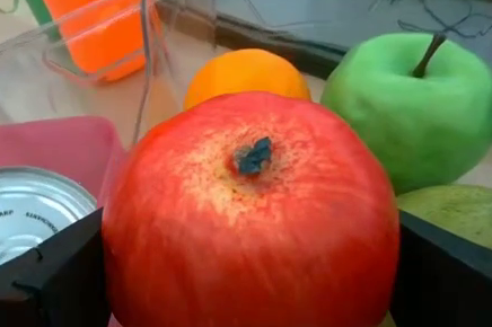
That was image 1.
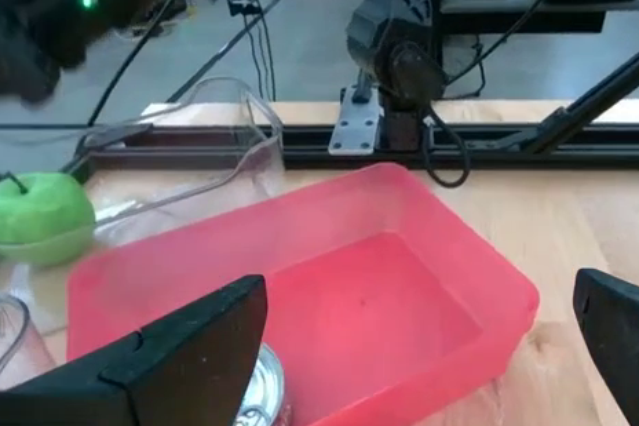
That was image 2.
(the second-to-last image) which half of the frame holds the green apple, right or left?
right

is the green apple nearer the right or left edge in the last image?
left

